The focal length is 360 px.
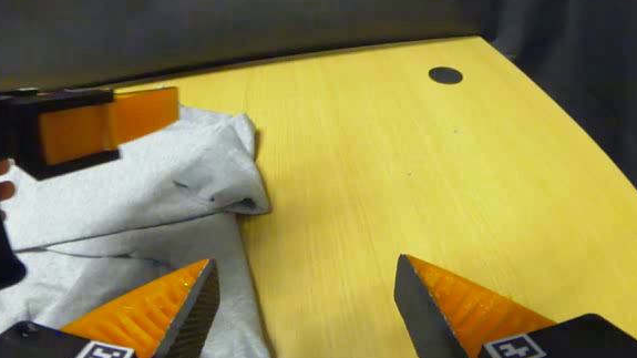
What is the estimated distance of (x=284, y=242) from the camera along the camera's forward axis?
31.7cm

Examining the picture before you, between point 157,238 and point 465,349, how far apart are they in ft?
0.937

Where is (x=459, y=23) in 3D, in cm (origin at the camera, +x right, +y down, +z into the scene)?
(26.5, -31.1, 55.9)

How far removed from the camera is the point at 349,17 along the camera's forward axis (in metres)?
0.522

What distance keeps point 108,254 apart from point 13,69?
0.527m

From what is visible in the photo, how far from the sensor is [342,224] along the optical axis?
12.81 inches

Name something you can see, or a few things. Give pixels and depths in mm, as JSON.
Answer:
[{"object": "garment", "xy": [149, 196], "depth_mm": 338}]

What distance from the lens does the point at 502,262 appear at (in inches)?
10.82

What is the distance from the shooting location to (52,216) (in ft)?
1.048

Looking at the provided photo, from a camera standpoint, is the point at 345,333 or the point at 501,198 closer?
the point at 345,333

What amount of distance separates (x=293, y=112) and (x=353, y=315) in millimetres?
300

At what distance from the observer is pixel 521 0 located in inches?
21.32

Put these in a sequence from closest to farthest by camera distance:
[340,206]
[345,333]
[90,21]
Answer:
[345,333] < [340,206] < [90,21]

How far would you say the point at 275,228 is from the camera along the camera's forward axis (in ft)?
1.075

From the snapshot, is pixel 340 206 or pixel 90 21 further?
pixel 90 21

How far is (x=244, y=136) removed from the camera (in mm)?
399

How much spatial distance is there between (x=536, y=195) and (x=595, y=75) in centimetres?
55.3

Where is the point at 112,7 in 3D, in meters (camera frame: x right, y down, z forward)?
(-0.340, -0.303, 0.444)
